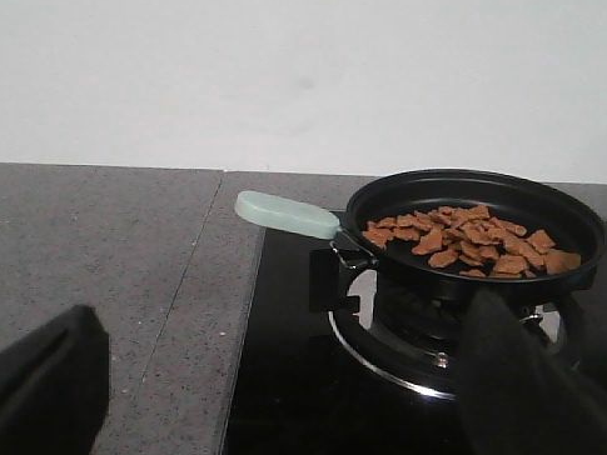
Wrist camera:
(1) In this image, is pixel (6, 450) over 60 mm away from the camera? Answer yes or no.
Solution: Yes
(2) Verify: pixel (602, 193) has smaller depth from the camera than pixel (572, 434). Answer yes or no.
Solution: No
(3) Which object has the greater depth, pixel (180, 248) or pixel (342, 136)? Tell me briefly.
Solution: Between pixel (180, 248) and pixel (342, 136), the one lying at greater depth is pixel (342, 136).
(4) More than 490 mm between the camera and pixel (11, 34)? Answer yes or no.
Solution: Yes
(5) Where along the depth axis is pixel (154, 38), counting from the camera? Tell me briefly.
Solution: Looking through the camera, pixel (154, 38) is about 627 mm away.
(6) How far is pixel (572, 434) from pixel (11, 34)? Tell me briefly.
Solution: The direct distance between pixel (572, 434) and pixel (11, 34) works out to 680 mm.
